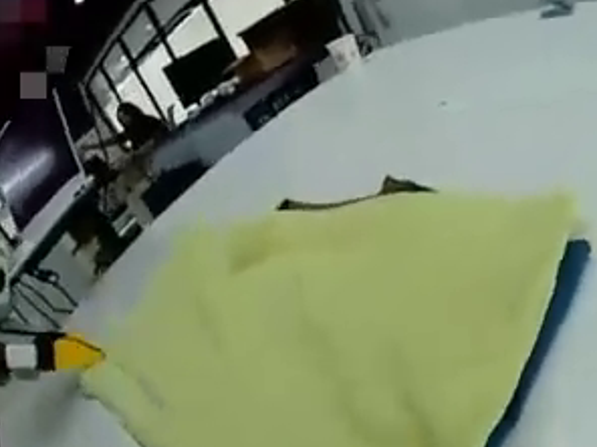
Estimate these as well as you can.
(1) Which one is less deep in the scene, point (454,290) or point (521,421)? Reply in plain English.
Solution: Of point (454,290) and point (521,421), the shallower in depth is point (521,421).
(2) How much farther away does point (247,83) sit than point (452,317)? Reply in plain English.
Solution: The depth gap between point (452,317) and the farther point (247,83) is 239.7 cm.
(3) Point (519,150): less than 50 cm from camera? (Y/N)
Solution: Y
(4) point (420,109) further from lens than point (539,212)
(Y/N)
Solution: Y
(5) What's the distance between point (521,421) and point (539,212)? Reply in plain English.
Solution: Point (539,212) lies at a distance from point (521,421) of about 11.2 cm.
